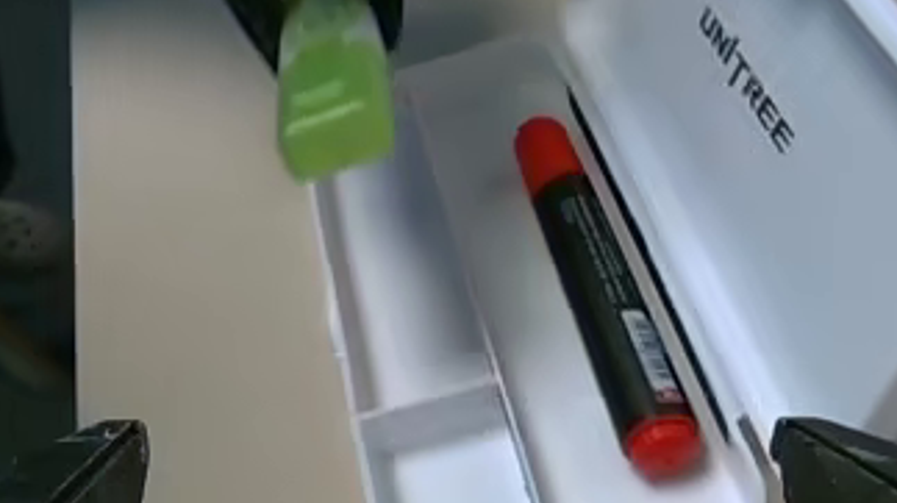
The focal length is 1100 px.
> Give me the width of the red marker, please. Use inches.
0.6
